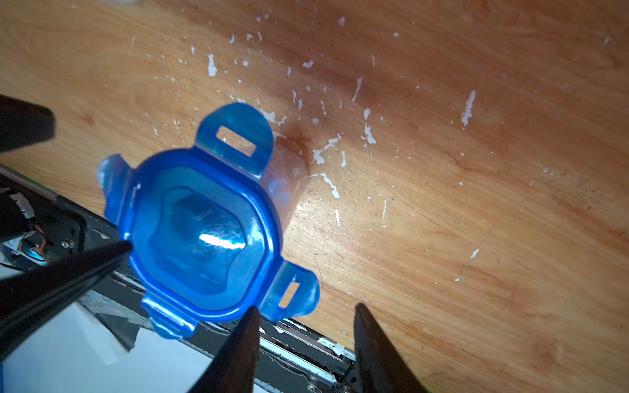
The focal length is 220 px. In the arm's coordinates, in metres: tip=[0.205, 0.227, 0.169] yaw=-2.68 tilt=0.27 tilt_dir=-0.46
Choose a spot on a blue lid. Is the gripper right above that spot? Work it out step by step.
Blue lid: pixel (191, 206)
Where the gripper would land: (314, 293)
Offset right in the picture ≈ -0.056 m
Offset up in the picture ≈ 0.041 m
Picture right, in the arm's axes = (cos(yaw), sin(yaw)) = (cos(-2.68), sin(-2.68)) = (-0.895, -0.445)
Picture up, in the arm's axes = (-sin(yaw), cos(yaw)) = (0.445, -0.895)
Move = offset right × picture right + offset up × picture up = -0.056 × (-0.895, -0.445) + 0.041 × (0.445, -0.895) = (0.068, -0.012) m
Goal = tip + move = (0.205, 0.227) + (0.068, -0.012) = (0.273, 0.215) m
Distance to move = √(0.068² + (-0.012)²) = 0.069 m
Lined up (within 0.02 m)? 0.069 ≥ 0.02, so no
